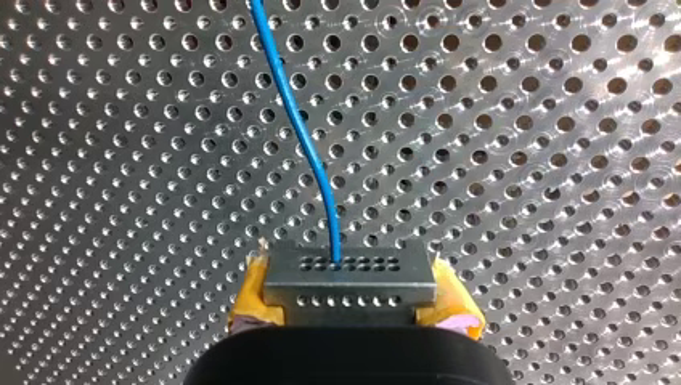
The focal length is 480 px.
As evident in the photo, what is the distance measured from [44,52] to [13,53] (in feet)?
0.073

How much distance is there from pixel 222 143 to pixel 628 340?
11.12 inches

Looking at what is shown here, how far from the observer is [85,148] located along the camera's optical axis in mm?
315

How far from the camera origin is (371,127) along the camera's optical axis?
270mm

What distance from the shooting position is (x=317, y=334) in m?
0.082

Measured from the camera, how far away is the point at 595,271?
0.943 feet

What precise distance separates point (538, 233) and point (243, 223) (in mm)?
183

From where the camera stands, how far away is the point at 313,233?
314mm

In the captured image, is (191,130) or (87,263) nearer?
(191,130)

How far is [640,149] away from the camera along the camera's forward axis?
248mm

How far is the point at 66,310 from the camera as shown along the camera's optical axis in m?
0.397

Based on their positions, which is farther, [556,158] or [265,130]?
[265,130]

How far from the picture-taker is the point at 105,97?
0.294m

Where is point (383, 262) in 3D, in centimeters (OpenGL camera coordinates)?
(1.0, -1.4, -12.4)

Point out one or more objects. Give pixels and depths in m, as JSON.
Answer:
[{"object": "connector", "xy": [349, 281], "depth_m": 0.116}]

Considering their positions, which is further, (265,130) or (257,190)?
(257,190)

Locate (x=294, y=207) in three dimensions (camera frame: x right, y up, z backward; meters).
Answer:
(-0.030, -0.001, -0.305)

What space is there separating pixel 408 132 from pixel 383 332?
0.647ft
